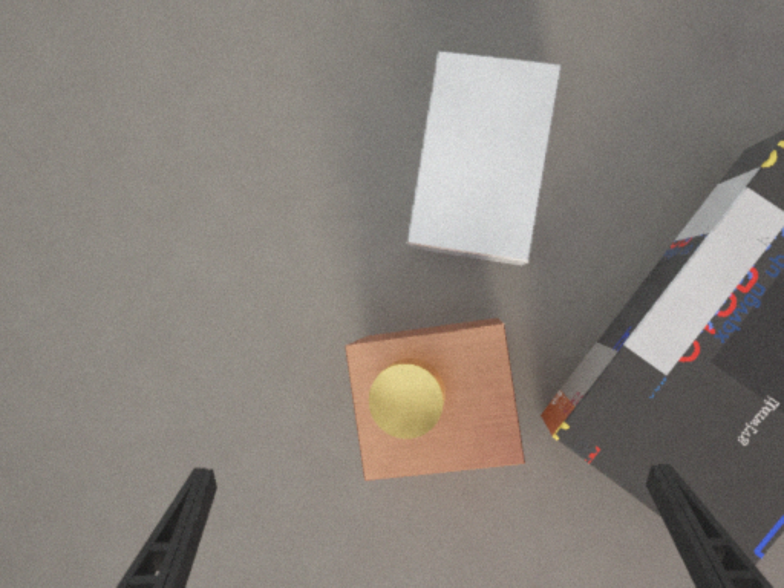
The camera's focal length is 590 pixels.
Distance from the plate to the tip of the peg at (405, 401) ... 20mm
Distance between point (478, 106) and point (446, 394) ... 125mm
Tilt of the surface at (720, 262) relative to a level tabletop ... 0 degrees
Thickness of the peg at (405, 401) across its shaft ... 29mm
